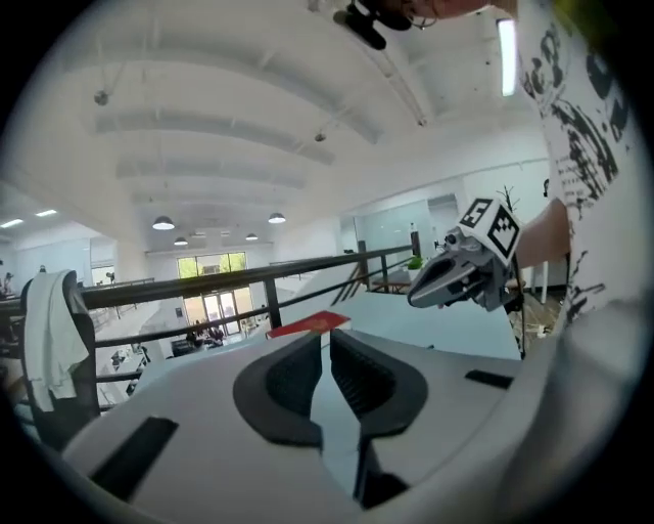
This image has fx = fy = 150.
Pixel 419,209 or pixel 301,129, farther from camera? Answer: pixel 419,209
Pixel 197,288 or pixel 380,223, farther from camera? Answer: pixel 380,223
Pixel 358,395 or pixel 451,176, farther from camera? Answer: pixel 451,176
